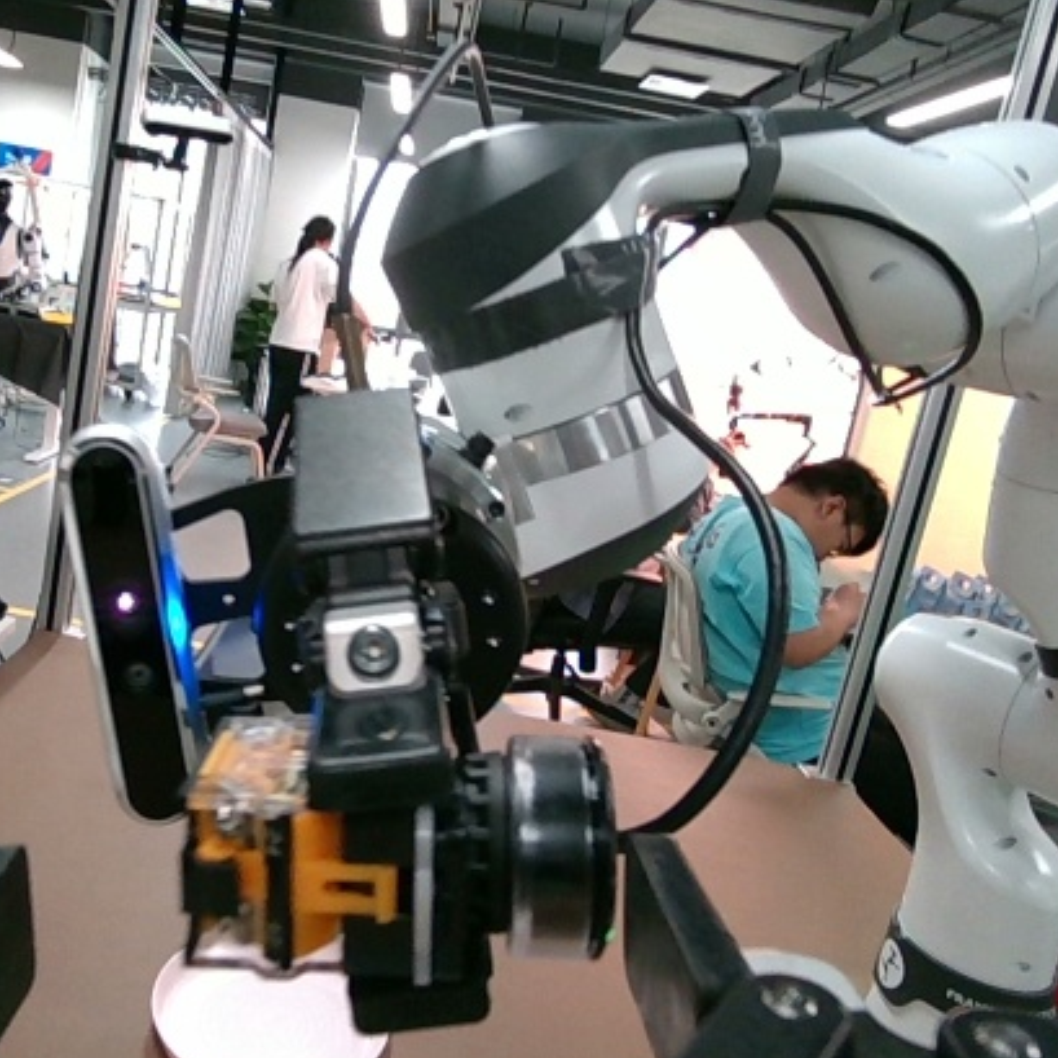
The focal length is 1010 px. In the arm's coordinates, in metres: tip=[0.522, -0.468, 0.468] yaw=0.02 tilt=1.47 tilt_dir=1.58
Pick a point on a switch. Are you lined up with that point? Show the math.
Switch: pixel (334, 870)
Spot straight below the gripper: (333, 858)
Gap right in the picture ~ 0.000 m
Gap up in the picture ~ -0.006 m
Picture right, in the arm's axes = (cos(yaw), sin(yaw)) = (cos(0.02), sin(0.02)) = (1.000, 0.020)
Picture up, in the arm's axes = (-sin(yaw), cos(yaw)) = (-0.020, 1.000)
Move = gap right * picture right + gap up * picture up = 0.000 * (1.000, 0.020) + (-0.006) * (-0.020, 1.000) = (0.000, -0.006) m
New position = tip + move = (0.522, -0.468) + (0.000, -0.006) = (0.522, -0.474) m
Length of the move = sqrt(0.000**2 + (-0.006)**2) = 0.006 m
Lined up (within 0.02 m)? 0.006 < 0.02, so yes
